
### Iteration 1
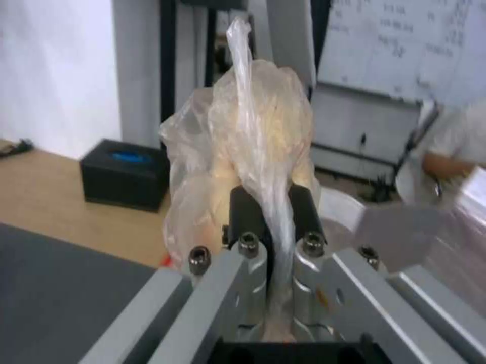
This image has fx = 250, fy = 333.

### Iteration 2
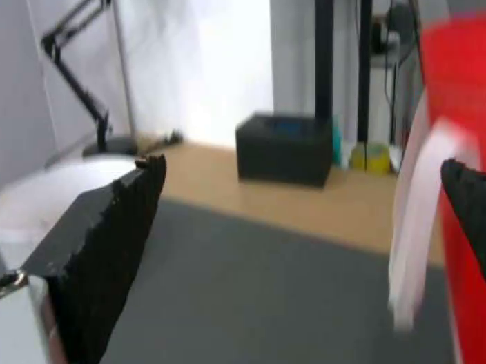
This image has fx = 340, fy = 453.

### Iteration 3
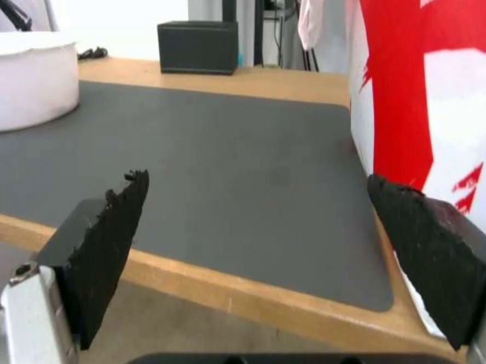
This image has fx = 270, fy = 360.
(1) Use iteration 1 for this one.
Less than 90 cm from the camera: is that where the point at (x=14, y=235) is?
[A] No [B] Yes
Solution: B
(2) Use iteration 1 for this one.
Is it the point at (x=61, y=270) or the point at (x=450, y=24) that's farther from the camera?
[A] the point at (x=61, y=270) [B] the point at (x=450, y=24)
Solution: B
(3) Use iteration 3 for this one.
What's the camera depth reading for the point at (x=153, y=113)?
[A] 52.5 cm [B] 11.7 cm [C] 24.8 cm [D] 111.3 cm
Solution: A
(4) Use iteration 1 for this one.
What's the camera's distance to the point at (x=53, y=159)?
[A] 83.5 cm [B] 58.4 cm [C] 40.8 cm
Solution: A
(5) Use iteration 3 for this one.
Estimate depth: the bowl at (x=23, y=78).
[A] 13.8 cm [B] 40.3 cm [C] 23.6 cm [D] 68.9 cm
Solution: B
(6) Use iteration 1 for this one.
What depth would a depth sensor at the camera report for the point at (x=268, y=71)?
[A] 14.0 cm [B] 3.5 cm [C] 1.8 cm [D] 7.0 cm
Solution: A
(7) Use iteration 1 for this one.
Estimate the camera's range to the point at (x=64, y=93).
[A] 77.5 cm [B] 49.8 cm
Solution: A
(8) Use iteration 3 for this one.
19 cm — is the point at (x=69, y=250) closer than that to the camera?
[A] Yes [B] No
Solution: A
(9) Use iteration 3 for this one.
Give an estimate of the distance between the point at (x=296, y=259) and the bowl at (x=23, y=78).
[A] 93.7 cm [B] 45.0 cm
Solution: B
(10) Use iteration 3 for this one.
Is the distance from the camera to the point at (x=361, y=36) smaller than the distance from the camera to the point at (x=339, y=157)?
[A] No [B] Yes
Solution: B
